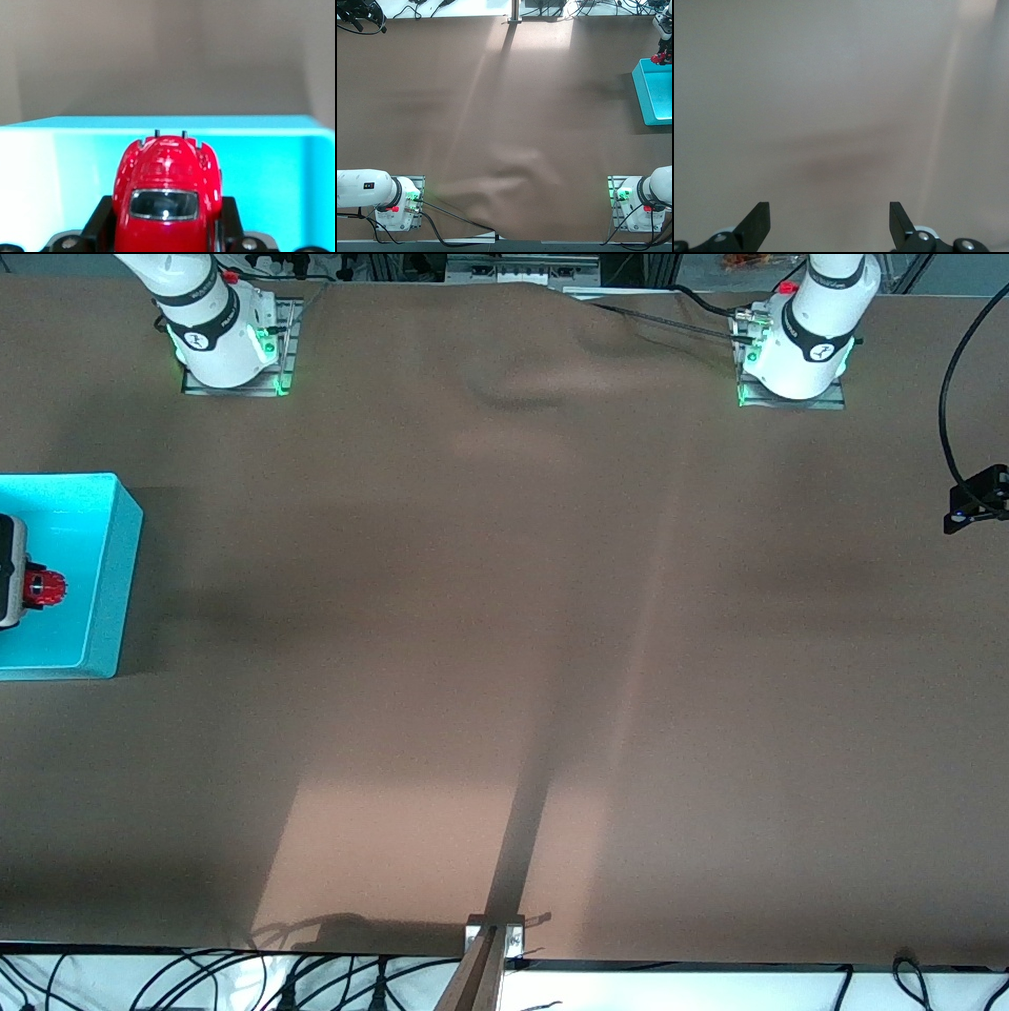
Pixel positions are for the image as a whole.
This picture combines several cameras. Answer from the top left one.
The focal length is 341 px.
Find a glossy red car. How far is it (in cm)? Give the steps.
Location: (167, 222)
Edge pixels: (116, 217), (219, 217)
Apparent span = 219 - 116 = 103 px
Actual span ≈ 4.1 cm
Distance = focal length × actual span / apparent span = 341 × 4.1 / 103 = 13.6 cm
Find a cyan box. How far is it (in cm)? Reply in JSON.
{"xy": [24, 169], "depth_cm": 29.7}
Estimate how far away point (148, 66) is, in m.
0.324
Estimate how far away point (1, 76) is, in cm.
36.4
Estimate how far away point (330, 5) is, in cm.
28.1
